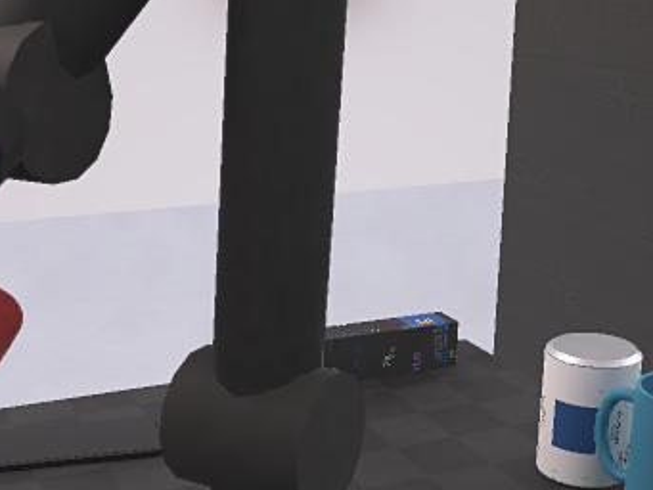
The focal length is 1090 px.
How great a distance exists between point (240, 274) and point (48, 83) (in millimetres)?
119

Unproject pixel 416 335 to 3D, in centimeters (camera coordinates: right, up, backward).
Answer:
(9.1, -9.2, -110.1)

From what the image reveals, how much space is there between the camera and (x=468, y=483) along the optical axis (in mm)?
869

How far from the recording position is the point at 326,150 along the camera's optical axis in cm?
50.1

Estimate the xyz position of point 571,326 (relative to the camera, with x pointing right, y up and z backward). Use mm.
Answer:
(476, -159, -2129)

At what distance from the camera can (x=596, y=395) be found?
32.90 inches

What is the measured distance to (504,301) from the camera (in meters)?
2.335

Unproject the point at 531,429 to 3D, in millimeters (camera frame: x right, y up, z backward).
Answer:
(184, -166, -974)

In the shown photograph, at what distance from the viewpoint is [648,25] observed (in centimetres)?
187.2

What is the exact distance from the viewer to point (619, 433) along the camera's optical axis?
848mm

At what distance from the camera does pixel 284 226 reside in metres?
0.495

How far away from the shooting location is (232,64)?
495mm

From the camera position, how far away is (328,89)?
1.624 ft
